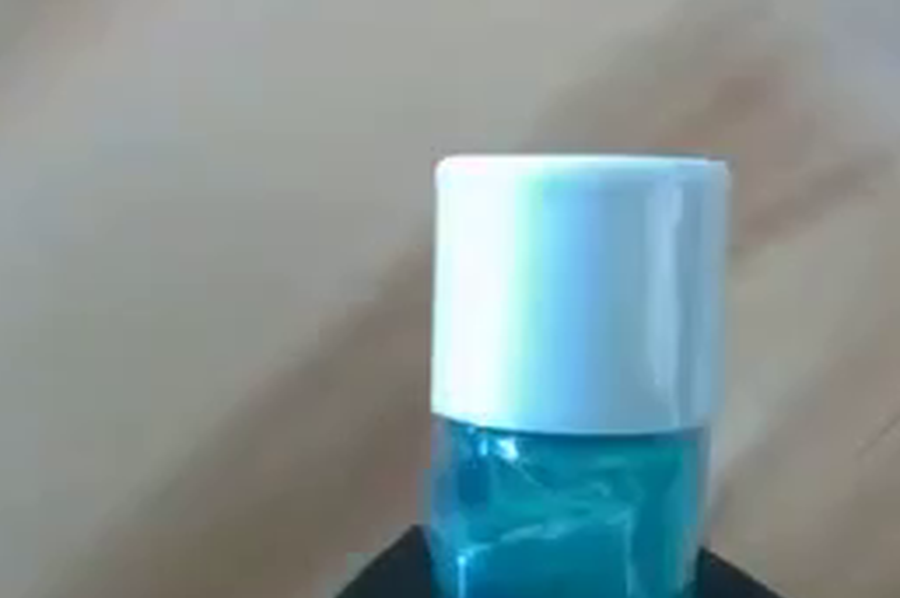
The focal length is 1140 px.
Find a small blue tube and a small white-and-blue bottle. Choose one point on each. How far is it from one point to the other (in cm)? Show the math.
Small blue tube: at (565, 512), depth ≈ 8.1 cm
Small white-and-blue bottle: at (583, 236), depth ≈ 8.0 cm
Offset across the image ≈ 2.0 cm
Depth offset = 8.1 − 8.0 = 0.1 cm
Distance = √(offset across the image² + depth offset²) = √(2.0² + 0.1²) = 2.0 cm
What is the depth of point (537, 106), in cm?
14.4
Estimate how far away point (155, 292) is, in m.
0.14
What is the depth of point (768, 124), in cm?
14.6
